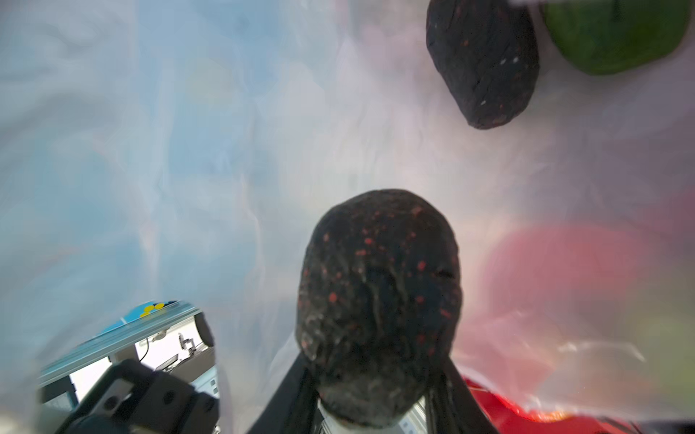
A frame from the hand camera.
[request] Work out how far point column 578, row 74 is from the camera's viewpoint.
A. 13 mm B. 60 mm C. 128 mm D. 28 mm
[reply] C
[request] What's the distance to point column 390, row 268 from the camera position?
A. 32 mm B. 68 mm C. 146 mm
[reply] B
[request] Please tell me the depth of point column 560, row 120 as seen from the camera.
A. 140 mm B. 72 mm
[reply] A
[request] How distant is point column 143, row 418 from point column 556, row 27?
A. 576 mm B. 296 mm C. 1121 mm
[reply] B
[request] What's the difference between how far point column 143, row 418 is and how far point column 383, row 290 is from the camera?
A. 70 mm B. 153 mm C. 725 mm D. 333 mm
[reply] A
